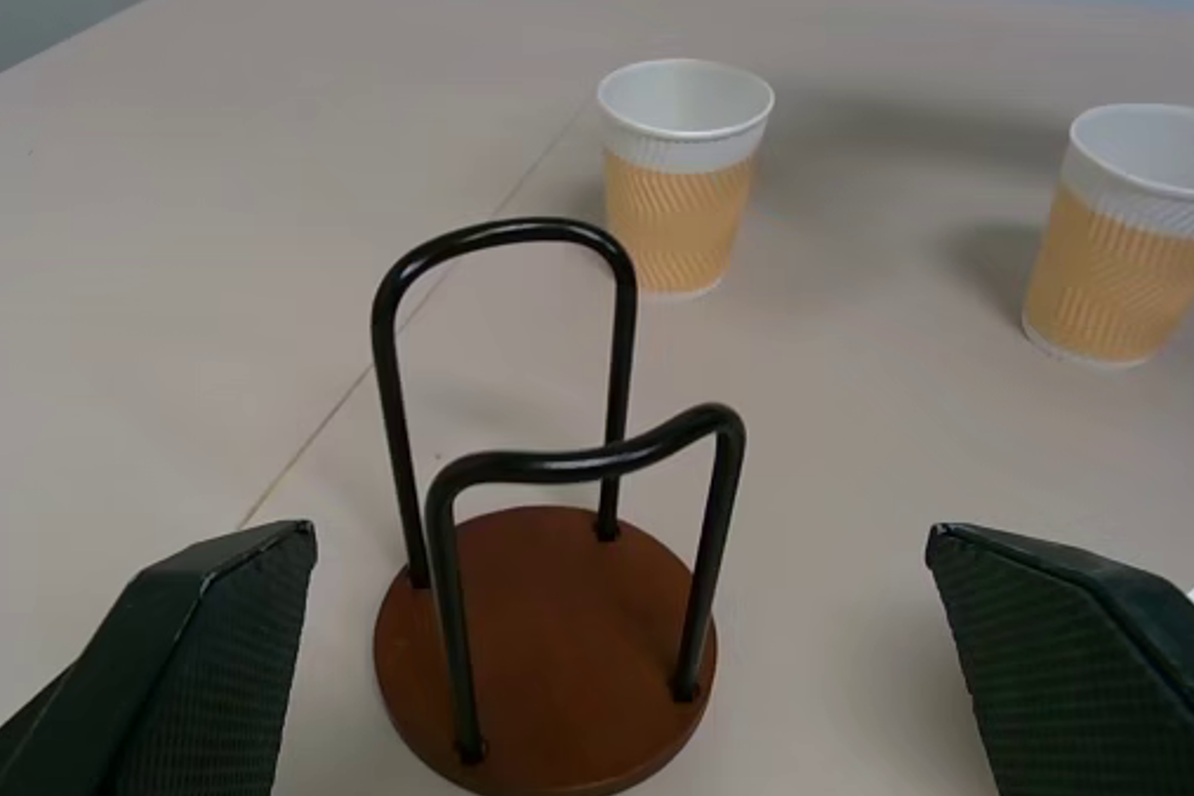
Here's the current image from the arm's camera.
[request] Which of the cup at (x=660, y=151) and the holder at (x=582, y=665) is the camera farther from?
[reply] The more distant is the cup.
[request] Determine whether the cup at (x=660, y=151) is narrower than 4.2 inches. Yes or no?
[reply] yes
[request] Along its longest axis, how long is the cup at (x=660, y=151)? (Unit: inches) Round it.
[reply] I make the cup at (x=660, y=151) about 4 inches.
